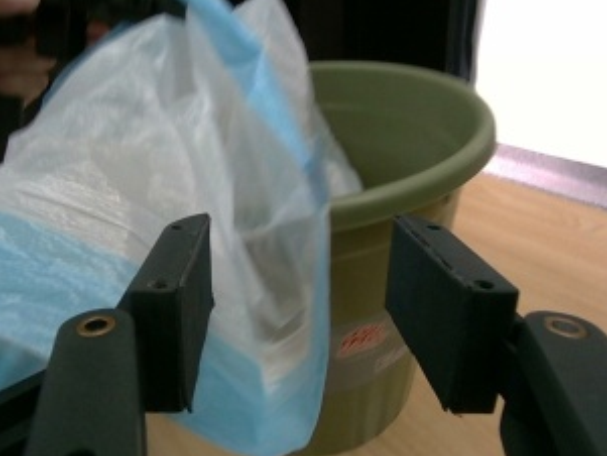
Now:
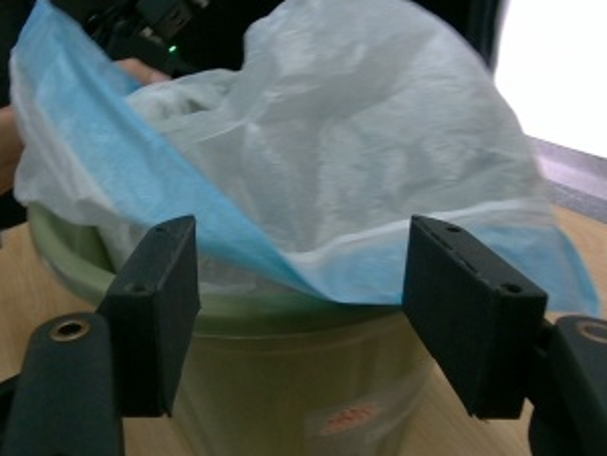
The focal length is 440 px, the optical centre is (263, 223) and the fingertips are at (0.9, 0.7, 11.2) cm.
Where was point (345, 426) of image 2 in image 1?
[358, 349]
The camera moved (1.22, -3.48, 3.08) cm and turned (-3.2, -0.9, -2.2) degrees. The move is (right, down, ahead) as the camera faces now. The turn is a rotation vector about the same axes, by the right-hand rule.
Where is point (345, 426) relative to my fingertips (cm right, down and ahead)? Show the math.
In image 1: (358, 349)
Lens distortion: small
With the camera's turn undone = (358, 349) rotated by (3.2, 0.9, 2.2) degrees = (359, 327)
Disparity in y = 327 - 426 = -99 px
Pixels from centre = 327 - 223 = 104 px
Depth = (focal length × move down - pixels from centre × move ahead) / disparity = (440 × (-3.48) - 104 × 3.08) / (-99) = (-1531.2 - 320.32) / (-99) = -1851.52 / (-99) = 18.7 cm
Right of the camera = (x - centre x) × depth / focal length = (345 - 263) × 18.7 / 440 = 3.5 cm
Down from the camera = (y - centre y) × depth / focal length = (426 - 223) × 18.7 / 440 = 8.6 cm
Offset = (right, down, depth) - fingertips = (3.5, 8.6, 18.7) - (0.9, 0.7, 11.2) = (2.6, 7.9, 7.5) cm
Is that point where the fingertips would close? no
